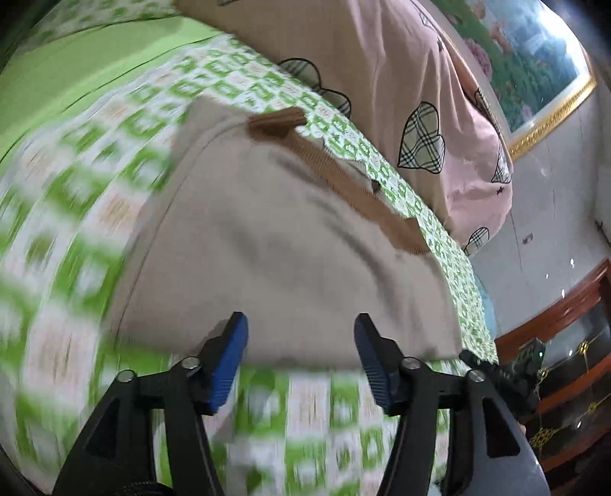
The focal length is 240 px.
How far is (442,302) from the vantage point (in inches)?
14.35

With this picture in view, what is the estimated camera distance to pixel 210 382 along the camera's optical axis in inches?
2.67

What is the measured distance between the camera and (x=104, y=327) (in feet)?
0.292

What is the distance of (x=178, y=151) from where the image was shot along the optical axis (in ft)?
0.564

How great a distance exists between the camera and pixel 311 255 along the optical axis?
0.201m

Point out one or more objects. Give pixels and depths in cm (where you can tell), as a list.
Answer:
- brown ribbed band (336, 172)
- green-and-white patterned bed sheet (76, 214)
- small beige garment (275, 237): 18.6 cm

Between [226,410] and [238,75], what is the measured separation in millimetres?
424

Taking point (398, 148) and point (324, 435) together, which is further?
point (398, 148)

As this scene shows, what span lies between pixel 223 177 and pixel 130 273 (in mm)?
109

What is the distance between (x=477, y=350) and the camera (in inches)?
17.83

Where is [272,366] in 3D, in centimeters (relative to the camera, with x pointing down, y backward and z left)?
(7.2, -14.3, 1.8)

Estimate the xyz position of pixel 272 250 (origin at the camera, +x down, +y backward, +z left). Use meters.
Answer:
(-0.005, -0.180, 0.021)

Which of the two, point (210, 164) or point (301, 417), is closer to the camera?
point (301, 417)

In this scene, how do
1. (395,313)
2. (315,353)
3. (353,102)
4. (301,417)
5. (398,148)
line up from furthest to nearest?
(398,148), (353,102), (395,313), (315,353), (301,417)

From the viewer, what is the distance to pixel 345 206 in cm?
27.3

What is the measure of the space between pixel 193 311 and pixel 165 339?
0.024m

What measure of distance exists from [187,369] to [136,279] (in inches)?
2.74

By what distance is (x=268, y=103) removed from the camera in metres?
0.307
